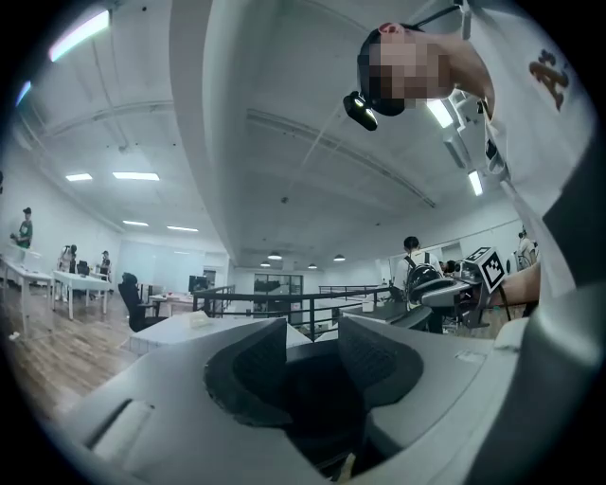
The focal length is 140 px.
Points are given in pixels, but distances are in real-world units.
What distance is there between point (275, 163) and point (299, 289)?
5075 millimetres

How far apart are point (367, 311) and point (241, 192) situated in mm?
3787

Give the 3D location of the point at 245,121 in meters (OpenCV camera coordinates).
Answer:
(-0.915, -1.840, 1.670)

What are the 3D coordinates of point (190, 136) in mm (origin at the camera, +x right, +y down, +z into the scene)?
(-885, -818, 760)

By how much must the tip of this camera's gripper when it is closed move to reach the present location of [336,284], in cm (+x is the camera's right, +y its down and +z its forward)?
(134.1, 178.9, 607.7)

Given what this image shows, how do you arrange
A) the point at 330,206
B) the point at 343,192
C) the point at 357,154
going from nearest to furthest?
the point at 357,154 → the point at 343,192 → the point at 330,206

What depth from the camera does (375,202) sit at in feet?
12.884

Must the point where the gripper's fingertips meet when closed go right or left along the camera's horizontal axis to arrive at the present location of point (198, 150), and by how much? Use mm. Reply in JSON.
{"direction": "left", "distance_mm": 907}

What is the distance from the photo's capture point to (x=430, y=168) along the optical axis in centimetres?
235.0

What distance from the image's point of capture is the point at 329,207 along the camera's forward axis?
14.045ft

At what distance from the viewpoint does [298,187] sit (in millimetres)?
3359

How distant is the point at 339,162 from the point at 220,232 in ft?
9.267

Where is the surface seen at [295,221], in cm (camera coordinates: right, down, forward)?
(-37.4, -79.6, 501.0)

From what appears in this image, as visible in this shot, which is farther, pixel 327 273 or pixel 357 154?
pixel 327 273

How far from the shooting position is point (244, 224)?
16.843 ft

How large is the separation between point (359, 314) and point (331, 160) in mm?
2714

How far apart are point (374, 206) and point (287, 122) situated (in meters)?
3.529

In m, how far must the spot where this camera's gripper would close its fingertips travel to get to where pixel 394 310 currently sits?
2.156

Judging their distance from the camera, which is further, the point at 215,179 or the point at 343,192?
the point at 343,192

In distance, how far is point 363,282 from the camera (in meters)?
5.538

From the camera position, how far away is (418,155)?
2.120 m

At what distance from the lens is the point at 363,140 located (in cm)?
200.2

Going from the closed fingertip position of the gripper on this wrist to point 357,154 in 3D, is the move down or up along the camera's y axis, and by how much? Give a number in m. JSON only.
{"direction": "up", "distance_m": 1.670}

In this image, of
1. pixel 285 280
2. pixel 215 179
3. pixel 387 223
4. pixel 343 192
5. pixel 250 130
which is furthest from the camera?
pixel 285 280

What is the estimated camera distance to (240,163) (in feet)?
8.036

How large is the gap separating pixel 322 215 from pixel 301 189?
1423 mm

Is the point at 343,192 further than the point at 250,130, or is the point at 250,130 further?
the point at 343,192
